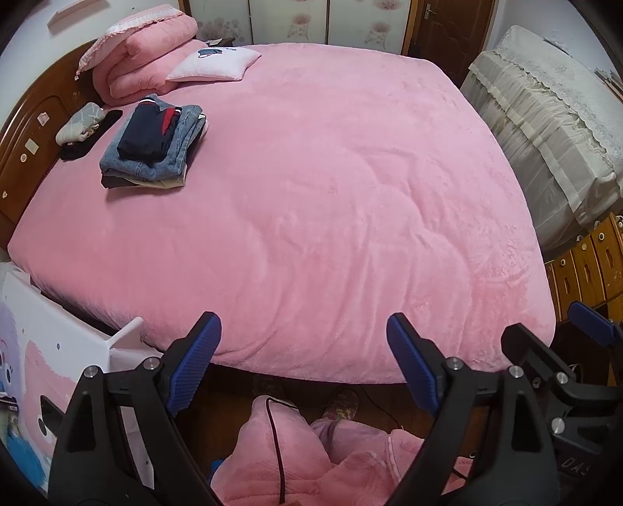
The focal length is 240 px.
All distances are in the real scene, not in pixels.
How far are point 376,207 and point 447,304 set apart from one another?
310 millimetres

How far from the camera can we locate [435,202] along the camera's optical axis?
610mm

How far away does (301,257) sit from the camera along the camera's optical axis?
556mm

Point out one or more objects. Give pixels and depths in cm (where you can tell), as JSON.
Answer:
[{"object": "pink bed", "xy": [331, 202], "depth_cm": 62.7}, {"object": "headboard", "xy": [35, 129]}]

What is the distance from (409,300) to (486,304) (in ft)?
0.758

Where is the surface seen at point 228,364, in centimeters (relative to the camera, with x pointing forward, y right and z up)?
(47.5, -17.6, -25.5)

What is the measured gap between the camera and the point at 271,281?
528mm

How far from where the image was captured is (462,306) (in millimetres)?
469

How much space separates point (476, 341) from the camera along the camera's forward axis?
1.441 feet

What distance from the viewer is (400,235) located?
0.559m

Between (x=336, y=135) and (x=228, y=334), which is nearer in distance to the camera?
(x=228, y=334)

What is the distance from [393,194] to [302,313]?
16.24 inches

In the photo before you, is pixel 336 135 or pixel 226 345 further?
pixel 336 135

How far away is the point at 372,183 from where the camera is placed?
651 millimetres

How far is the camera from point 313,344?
468 mm

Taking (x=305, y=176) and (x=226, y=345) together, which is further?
(x=305, y=176)

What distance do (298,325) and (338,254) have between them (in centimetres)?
18.8

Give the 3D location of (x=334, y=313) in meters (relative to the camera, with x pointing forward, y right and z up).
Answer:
(0.489, 0.059, -0.130)
